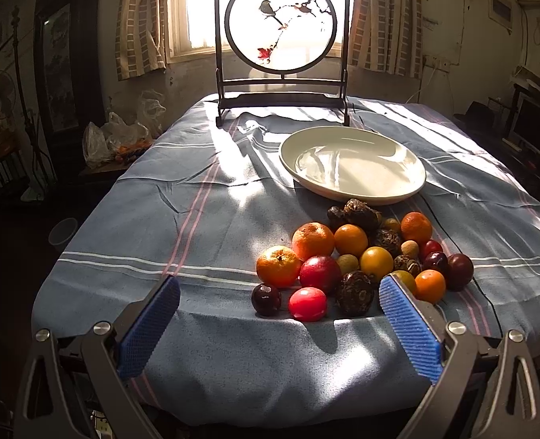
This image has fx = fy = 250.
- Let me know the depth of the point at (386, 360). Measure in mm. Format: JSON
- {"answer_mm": 156}
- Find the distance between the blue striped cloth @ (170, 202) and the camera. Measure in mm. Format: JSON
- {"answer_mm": 350}
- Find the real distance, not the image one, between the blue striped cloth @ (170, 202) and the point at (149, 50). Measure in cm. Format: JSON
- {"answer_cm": 109.2}
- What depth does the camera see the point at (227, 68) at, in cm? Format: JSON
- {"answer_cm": 115.6}
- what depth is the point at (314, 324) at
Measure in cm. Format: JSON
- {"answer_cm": 18.8}
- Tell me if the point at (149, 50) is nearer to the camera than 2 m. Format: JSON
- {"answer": true}
